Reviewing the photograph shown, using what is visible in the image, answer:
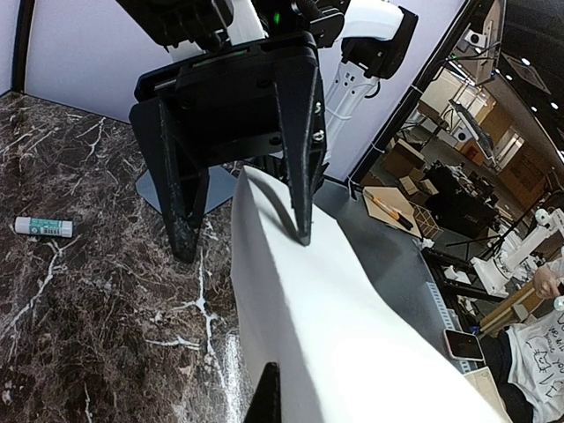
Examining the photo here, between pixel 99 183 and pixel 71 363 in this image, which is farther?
pixel 99 183

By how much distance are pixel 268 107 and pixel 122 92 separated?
67.2 centimetres

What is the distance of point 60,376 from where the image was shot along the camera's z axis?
0.242 meters

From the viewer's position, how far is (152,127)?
134mm

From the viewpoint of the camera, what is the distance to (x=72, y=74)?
1.970 ft

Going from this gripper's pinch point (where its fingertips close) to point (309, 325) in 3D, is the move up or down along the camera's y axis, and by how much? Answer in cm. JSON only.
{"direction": "up", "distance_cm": 2.4}

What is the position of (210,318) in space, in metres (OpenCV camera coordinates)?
(-0.089, 0.147, 0.397)

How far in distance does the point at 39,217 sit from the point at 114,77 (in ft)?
1.419

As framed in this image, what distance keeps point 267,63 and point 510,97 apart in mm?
6204

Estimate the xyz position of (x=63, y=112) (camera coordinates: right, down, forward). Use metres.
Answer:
(-0.490, -0.233, 0.560)

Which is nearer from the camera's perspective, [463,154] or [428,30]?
[428,30]

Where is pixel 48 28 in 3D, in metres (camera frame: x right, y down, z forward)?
(-0.565, -0.459, 0.508)

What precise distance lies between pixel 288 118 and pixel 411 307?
621 millimetres

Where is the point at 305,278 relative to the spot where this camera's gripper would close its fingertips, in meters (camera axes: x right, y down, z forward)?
(0.008, -0.032, 0.008)

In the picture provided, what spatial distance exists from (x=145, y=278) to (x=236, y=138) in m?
0.304

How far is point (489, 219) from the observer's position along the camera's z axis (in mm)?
3270

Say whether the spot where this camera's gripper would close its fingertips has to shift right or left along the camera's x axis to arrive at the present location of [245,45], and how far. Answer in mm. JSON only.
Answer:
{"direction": "left", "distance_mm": 18}

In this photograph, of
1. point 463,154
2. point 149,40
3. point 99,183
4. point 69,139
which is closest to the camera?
point 99,183

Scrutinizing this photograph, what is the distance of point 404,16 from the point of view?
13.51 inches

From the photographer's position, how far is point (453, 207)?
3095 millimetres

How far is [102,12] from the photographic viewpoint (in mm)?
517

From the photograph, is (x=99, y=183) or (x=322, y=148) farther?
(x=99, y=183)

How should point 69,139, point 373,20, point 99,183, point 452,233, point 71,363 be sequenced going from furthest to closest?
point 452,233
point 69,139
point 99,183
point 373,20
point 71,363

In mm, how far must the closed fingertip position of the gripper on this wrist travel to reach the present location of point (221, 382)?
297

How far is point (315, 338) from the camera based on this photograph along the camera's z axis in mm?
70

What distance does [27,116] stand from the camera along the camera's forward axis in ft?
1.614

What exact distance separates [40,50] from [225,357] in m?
0.830
